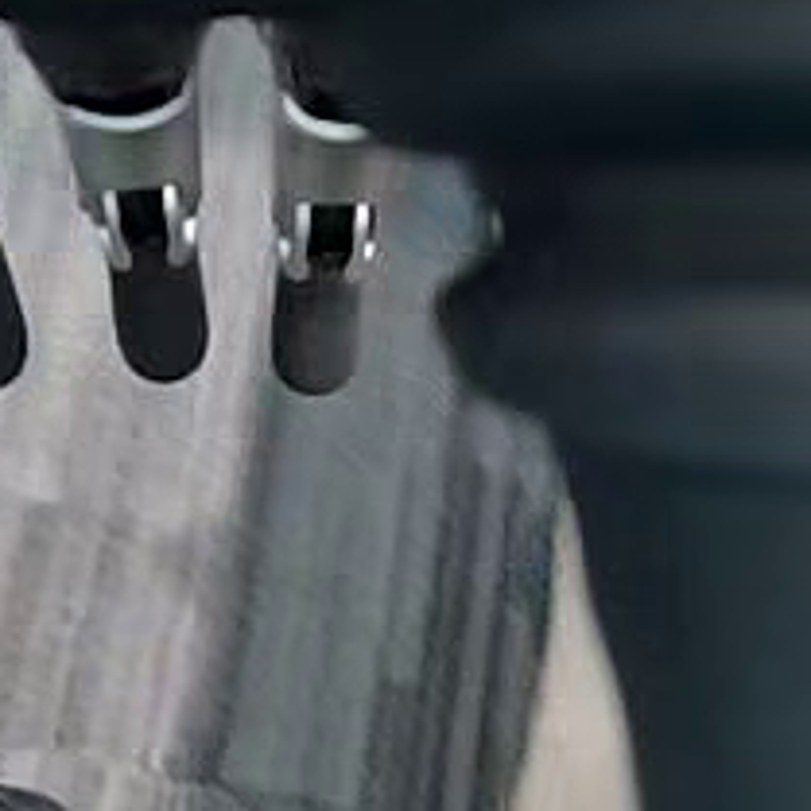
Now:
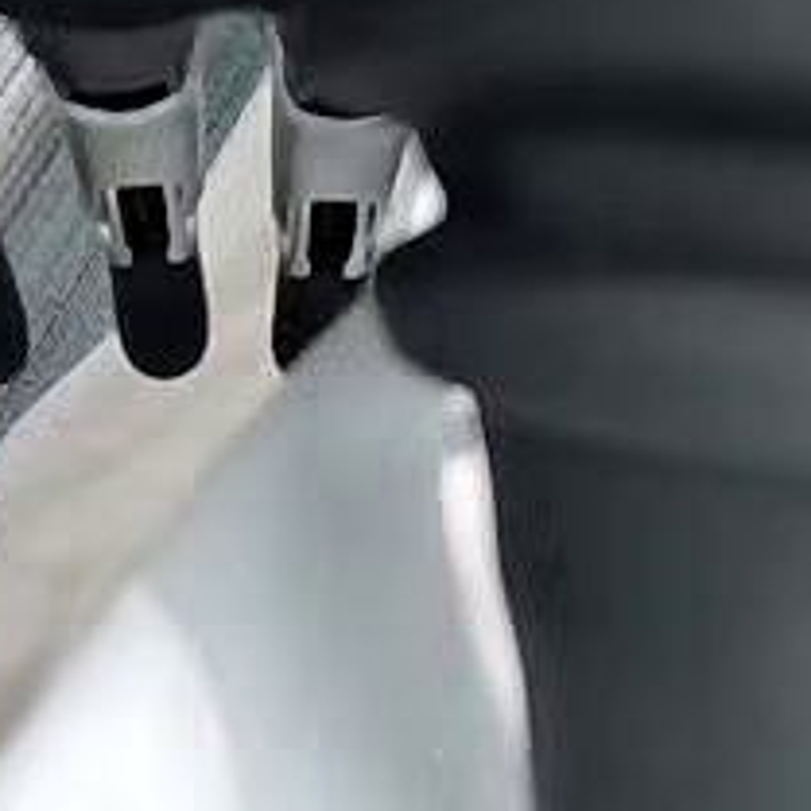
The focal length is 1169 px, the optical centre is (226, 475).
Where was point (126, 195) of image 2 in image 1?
on the gripper
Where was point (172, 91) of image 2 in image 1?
on the gripper
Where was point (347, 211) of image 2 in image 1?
on the gripper
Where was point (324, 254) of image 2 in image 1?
on the gripper
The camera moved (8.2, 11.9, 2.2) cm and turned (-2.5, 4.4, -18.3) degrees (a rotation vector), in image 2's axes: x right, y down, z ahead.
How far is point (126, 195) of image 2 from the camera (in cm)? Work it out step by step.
Match in image 1: it moves with the camera, so can't triangulate
Depth ≈ 15.2 cm
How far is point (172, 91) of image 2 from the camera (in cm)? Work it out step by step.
Match in image 1: it moves with the camera, so can't triangulate
Depth ≈ 13.4 cm
